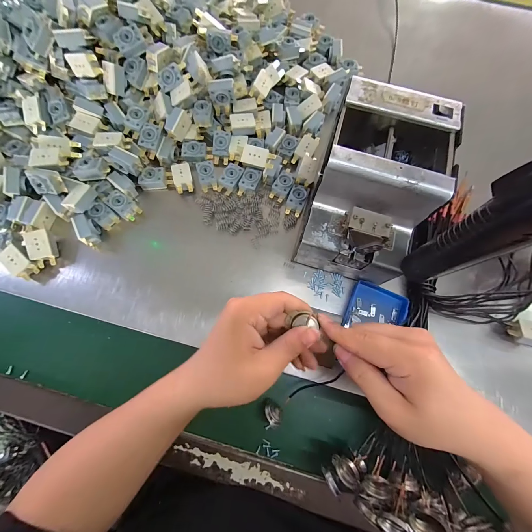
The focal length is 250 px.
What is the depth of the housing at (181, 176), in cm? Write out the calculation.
Edges: (176, 163), (182, 194)
Real size ≈ 4.6 cm
Size in the image = √((182 − 176)² + (194 − 163)²) = 32 px
Distance from the camera = focal length × real size ÷ size in the image = 250 × 4.6 ÷ 32 = 35.9 cm
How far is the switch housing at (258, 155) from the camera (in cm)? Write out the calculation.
Edges: (242, 150), (275, 158)
Real size ≈ 5.0 cm
Size in the image = √((275 − 242)² + (158 − 150)²) = 34 px
Distance from the camera = focal length × real size ÷ size in the image = 250 × 5.0 ÷ 34 = 36.8 cm
